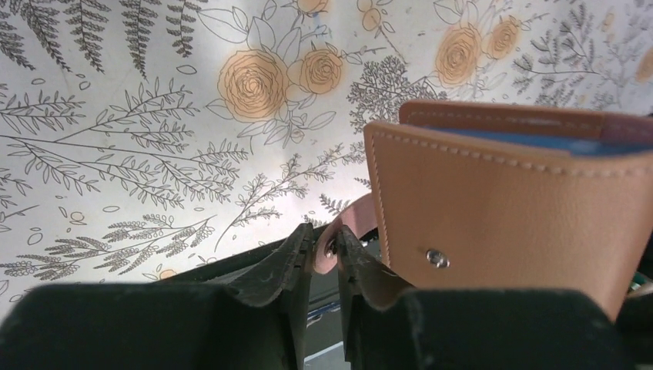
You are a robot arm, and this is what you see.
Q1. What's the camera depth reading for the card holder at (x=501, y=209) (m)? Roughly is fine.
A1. 0.09 m

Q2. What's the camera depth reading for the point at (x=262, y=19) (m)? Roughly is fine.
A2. 0.17 m

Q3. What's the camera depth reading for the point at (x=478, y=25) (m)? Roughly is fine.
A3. 0.23 m

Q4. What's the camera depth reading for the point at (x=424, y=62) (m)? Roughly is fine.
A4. 0.22 m

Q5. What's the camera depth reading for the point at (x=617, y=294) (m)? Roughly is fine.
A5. 0.09 m

